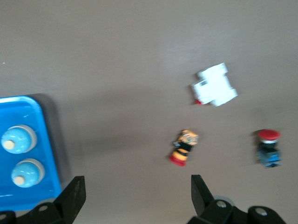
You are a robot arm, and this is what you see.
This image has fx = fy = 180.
(1) What's the distance from my viewpoint to the blue-bodied red pushbutton seen at column 269, row 147? (Unit: cm) Number only.
Solution: 38.3
(2) Please say if the blue-bodied red pushbutton seen at column 269, row 147 is on the left or right of the tool.
Solution: right
